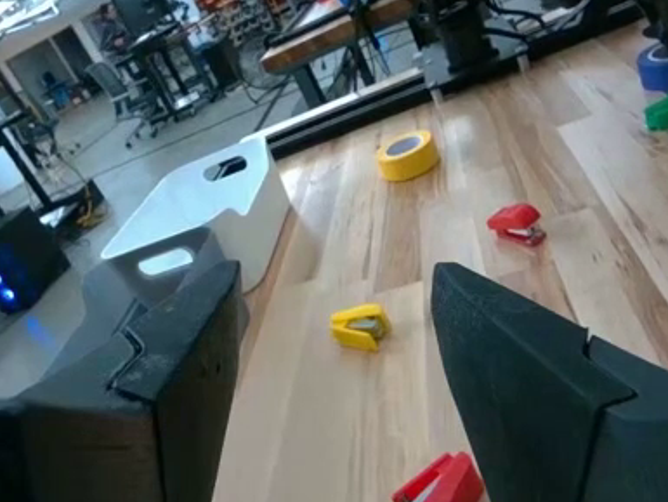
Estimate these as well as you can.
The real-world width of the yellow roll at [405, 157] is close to 5.7 cm.
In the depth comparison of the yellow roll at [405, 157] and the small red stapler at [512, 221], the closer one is the small red stapler.
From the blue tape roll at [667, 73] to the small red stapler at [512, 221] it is 21.6 cm.
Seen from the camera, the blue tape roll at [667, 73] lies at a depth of 47.5 cm.
